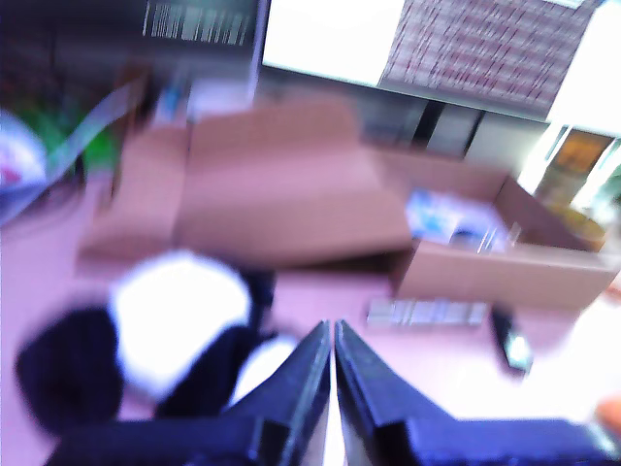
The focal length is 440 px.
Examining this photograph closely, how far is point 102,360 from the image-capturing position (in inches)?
8.90

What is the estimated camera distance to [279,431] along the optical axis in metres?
0.066

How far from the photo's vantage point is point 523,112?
58.7 cm

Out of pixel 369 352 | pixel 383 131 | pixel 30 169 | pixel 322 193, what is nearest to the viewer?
pixel 369 352

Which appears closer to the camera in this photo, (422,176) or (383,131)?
(422,176)

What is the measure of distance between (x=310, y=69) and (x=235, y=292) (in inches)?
13.92

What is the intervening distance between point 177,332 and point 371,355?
154 millimetres

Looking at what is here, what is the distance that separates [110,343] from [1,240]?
19.5 cm

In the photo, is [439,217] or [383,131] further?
[383,131]

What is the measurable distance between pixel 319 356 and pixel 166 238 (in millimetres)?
245

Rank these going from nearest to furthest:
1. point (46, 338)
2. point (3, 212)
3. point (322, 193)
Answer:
1. point (46, 338)
2. point (322, 193)
3. point (3, 212)

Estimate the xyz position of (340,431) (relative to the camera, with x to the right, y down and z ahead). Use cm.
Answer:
(1.2, 12.0, 27.7)

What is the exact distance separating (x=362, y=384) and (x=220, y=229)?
25.0 cm

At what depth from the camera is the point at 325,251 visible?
1.155 ft

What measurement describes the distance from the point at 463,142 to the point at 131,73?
530mm

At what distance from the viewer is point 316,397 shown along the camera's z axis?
9.7 cm

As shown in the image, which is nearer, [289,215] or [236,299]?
[236,299]

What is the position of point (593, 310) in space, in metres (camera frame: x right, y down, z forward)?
(0.285, 0.072, 0.462)

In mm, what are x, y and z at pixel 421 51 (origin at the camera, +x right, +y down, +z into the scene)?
(120, -228, 529)

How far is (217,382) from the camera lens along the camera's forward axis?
0.222 m

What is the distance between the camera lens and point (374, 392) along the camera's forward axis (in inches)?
3.47

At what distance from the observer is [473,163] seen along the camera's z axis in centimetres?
55.0

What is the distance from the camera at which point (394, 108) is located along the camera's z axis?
69.5 centimetres
